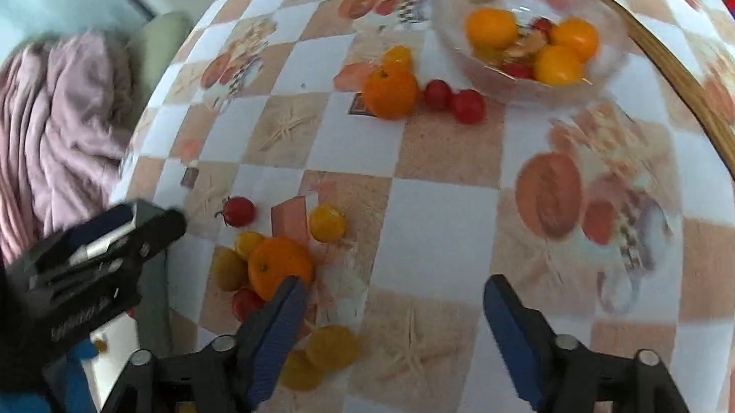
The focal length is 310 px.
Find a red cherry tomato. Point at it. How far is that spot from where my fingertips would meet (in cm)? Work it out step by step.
Where the fingertips would meet: pixel (396, 286), depth ≈ 12.9 cm
Red cherry tomato: pixel (467, 103), depth ≈ 17.3 cm
Ahead = object depth - fingertip depth = 17.3 - 12.9 = 4.4 cm
Right of the fingertips ≈ 4.2 cm
Down from the fingertips ≈ -9.4 cm
Distance = √(ahead² + right² + down²) = √(4.4² + 4.2² + (-9.4)²) = 11.2 cm
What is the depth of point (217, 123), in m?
0.251
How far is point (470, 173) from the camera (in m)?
0.176
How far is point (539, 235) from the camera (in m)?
0.155
